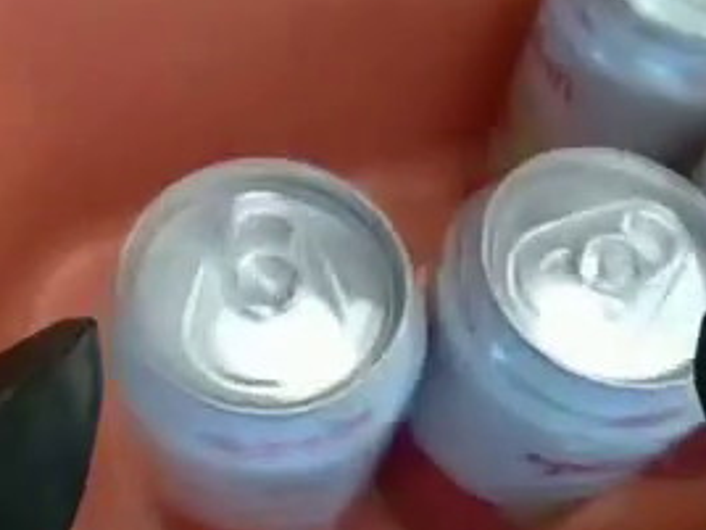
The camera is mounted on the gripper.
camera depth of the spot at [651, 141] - 220 millimeters
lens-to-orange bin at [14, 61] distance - 230 millimeters
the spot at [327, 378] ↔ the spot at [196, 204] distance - 43 millimeters
